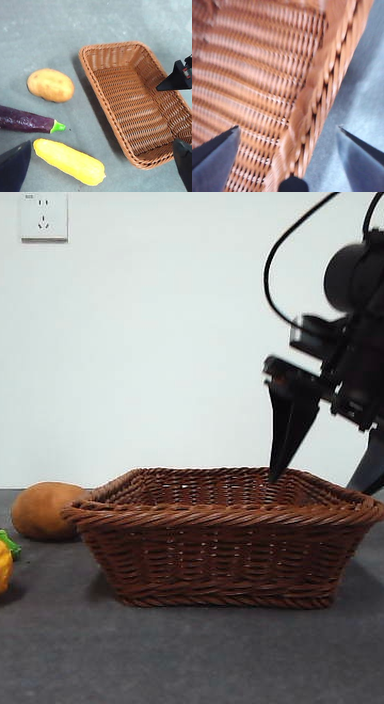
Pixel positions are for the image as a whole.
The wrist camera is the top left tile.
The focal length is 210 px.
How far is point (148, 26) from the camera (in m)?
0.700
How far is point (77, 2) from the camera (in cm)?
65.4
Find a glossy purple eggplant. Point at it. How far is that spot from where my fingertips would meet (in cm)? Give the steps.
Where the fingertips would meet: pixel (102, 146), depth ≈ 13.3 cm
Glossy purple eggplant: pixel (8, 118), depth ≈ 36.5 cm
Forward = object depth − fingertip depth = 36.5 − 13.3 = 23.2 cm
Right of the fingertips ≈ -16.2 cm
Down from the fingertips ≈ -0.2 cm
Straight-line distance = √(forward² + right² + down²) = √(23.2² + (-16.2)² + (-0.2)²) = 28.3 cm
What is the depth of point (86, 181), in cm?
34.8
